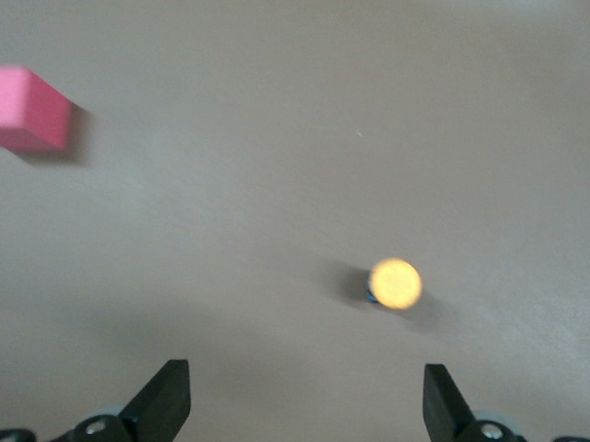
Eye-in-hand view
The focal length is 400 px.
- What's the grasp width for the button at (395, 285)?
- ~4.3 cm
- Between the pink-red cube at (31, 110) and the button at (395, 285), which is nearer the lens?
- the button
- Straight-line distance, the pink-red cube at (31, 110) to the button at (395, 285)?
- ~37.7 cm
